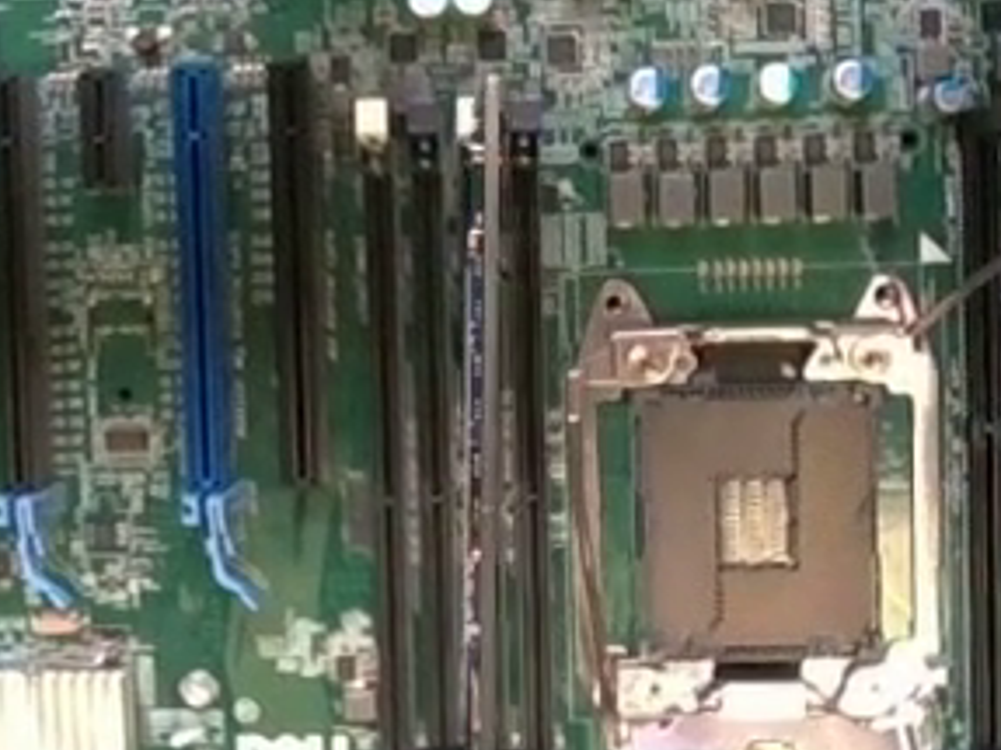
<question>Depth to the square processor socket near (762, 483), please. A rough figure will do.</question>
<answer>0.29 m</answer>
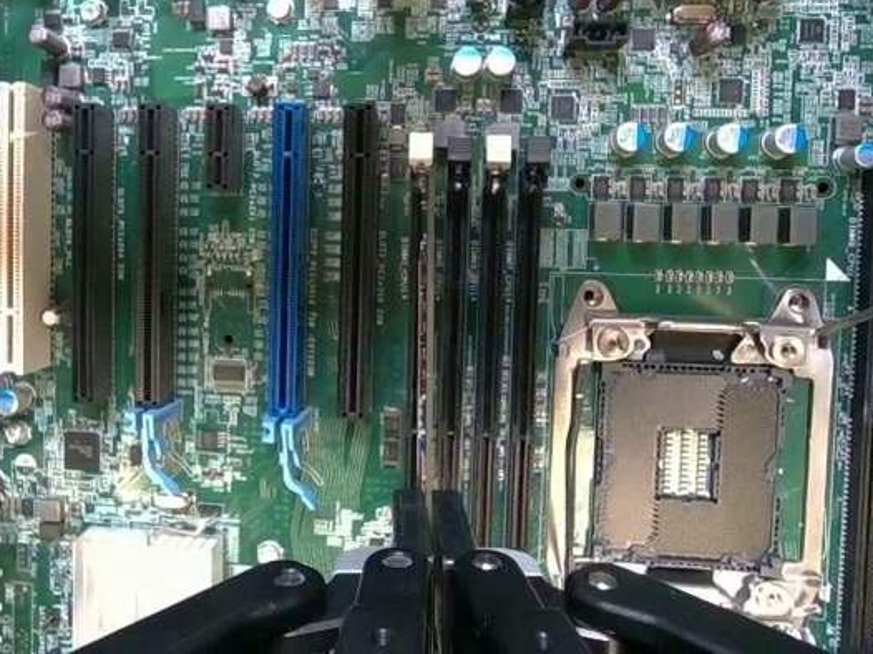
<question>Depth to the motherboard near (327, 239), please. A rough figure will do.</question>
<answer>0.20 m</answer>
